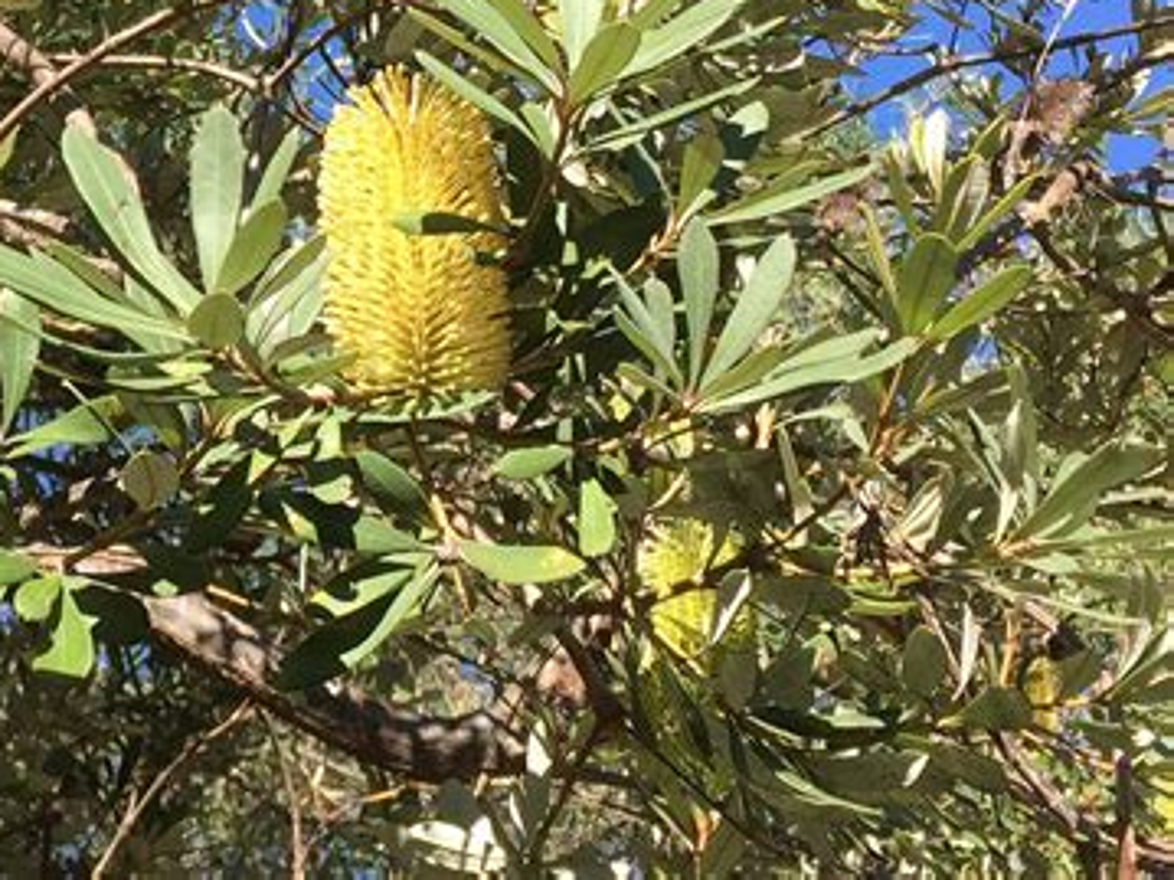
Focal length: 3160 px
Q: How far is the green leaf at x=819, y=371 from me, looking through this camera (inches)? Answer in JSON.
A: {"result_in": 44.6}
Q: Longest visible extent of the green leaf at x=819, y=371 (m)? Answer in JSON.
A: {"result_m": 0.080}
